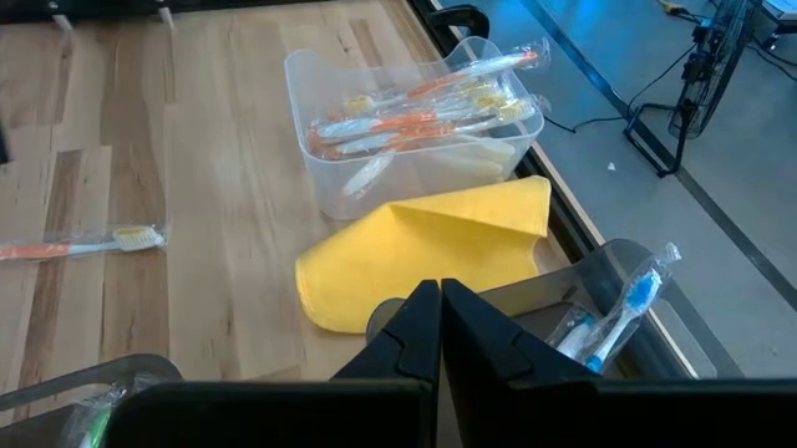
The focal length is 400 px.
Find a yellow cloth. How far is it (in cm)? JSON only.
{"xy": [463, 234], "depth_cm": 32.7}
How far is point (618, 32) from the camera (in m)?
2.43
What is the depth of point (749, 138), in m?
1.94
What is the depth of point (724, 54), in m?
1.53
